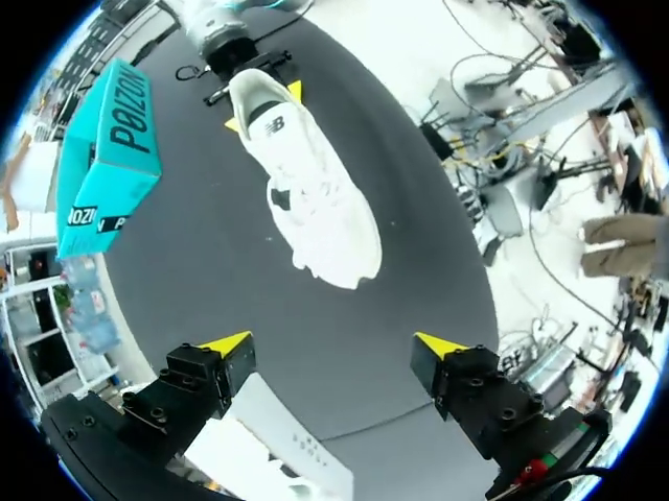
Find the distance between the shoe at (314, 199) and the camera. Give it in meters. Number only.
0.205
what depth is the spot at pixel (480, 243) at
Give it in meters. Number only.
0.911
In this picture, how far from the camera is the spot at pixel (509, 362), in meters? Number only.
1.038
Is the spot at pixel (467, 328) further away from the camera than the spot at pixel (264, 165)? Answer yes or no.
yes
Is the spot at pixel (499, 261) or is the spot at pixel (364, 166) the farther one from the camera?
spot at pixel (499, 261)
